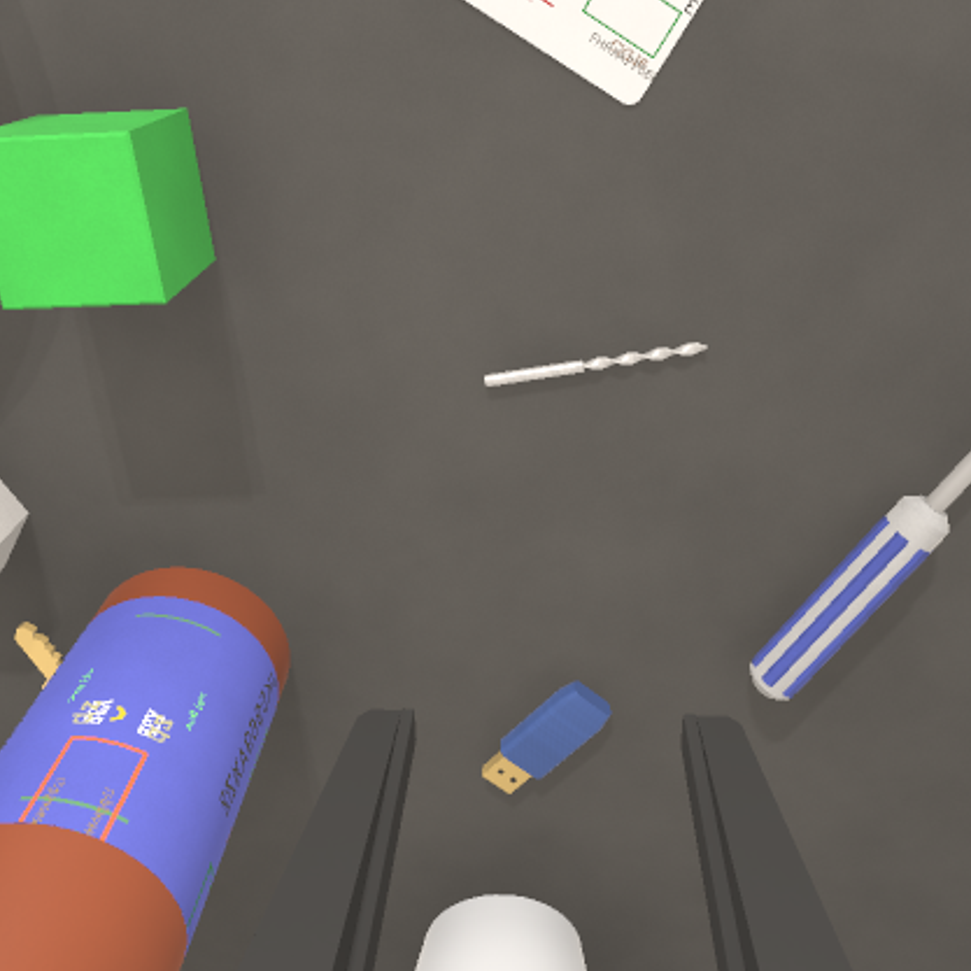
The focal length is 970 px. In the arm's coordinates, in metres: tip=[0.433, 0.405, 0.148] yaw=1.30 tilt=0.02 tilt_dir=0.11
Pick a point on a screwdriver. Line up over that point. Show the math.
Screwdriver: pixel (883, 560)
Where the gripper would land: (548, 295)
Offset right in the image ≈ 0.092 m
Offset up in the image ≈ -0.069 m
Image right, in the arm's axes = (cos(yaw), sin(yaw)) = (cos(1.30), sin(1.30)) = (0.267, 0.964)
Image up, in the arm's axes = (-sin(yaw), cos(yaw)) = (-0.964, 0.267)
Move = offset right · image right + offset up · image up = 0.092 · (0.267, 0.964) + (-0.069) · (-0.964, 0.267) = (0.091, 0.070) m
Goal = tip + move = (0.433, 0.405) + (0.091, 0.070) = (0.524, 0.475) m
Distance to move = √(0.091² + 0.070²) = 0.115 m
Lined up before the move (within 0.02 m)? 0.115 ≥ 0.02, so no
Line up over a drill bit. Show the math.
Drill bit: pixel (590, 364)
Where the gripper would land: (548, 295)
Offset right in the image ≈ 0.011 m
Offset up in the image ≈ -0.018 m
Image right, in the arm's axes = (cos(yaw), sin(yaw)) = (cos(1.30), sin(1.30)) = (0.267, 0.964)
Image up, in the arm's axes = (-sin(yaw), cos(yaw)) = (-0.964, 0.267)
Move = offset right · image right + offset up · image up = 0.011 · (0.267, 0.964) + (-0.018) · (-0.964, 0.267) = (0.020, 0.006) m
Goal = tip + move = (0.433, 0.405) + (0.020, 0.006) = (0.453, 0.411) m
Distance to move = √(0.020² + 0.006²) = 0.021 m
Lined up before the move (within 0.02 m)? 0.021 ≥ 0.02, so no
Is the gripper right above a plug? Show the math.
Plug: pixel (548, 736)
Where the gripper would land: (548, 295)
Offset right in the image ≈ 0.002 m
Offset up in the image ≈ -0.141 m
Image right, in the arm's axes = (cos(yaw), sin(yaw)) = (cos(1.30), sin(1.30)) = (0.267, 0.964)
Image up, in the arm's axes = (-sin(yaw), cos(yaw)) = (-0.964, 0.267)
Move = offset right · image right + offset up · image up = 0.002 · (0.267, 0.964) + (-0.141) · (-0.964, 0.267) = (0.136, -0.036) m
Goal = tip + move = (0.433, 0.405) + (0.136, -0.036) = (0.569, 0.369) m
Distance to move = √(0.136² + (-0.036)²) = 0.141 m
Lined up (within 0.02 m)? 0.141 ≥ 0.02, so no
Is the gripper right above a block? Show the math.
Block: pixel (89, 208)
Where the gripper would land: (548, 295)
Offset right in the image ≈ -0.098 m
Offset up in the image ≈ 0.031 m
Image right, in the arm's axes = (cos(yaw), sin(yaw)) = (cos(1.30), sin(1.30)) = (0.267, 0.964)
Image up, in the arm's axes = (-sin(yaw), cos(yaw)) = (-0.964, 0.267)
Move = offset right · image right + offset up · image up = -0.098 · (0.267, 0.964) + 0.031 · (-0.964, 0.267) = (-0.056, -0.086) m
Goal = tip + move = (0.433, 0.405) + (-0.056, -0.086) = (0.377, 0.319) m
Distance to move = √((-0.056)² + (-0.086)²) = 0.103 m
Lined up (within 0.02 m)? 0.103 ≥ 0.02, so no
